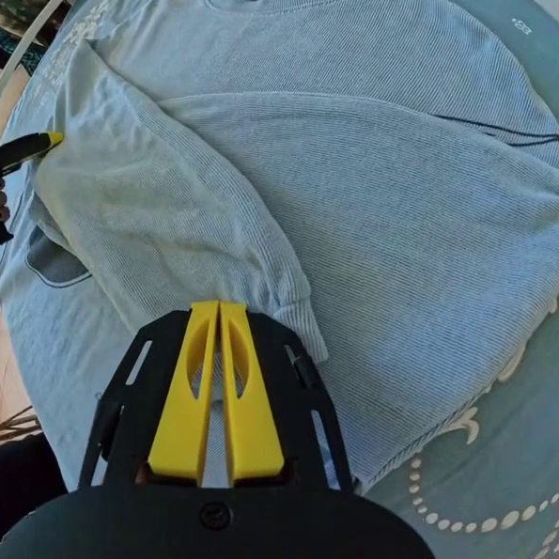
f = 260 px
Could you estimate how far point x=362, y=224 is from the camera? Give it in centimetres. Point x=362, y=224 sits about 20.9 centimetres away.
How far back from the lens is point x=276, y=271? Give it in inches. About 8.4 inches from the camera.
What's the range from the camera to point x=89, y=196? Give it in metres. Approximately 0.277 metres.
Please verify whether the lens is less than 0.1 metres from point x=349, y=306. No.
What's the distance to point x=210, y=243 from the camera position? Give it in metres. 0.237 metres, roughly.
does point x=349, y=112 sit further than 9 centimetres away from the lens Yes.
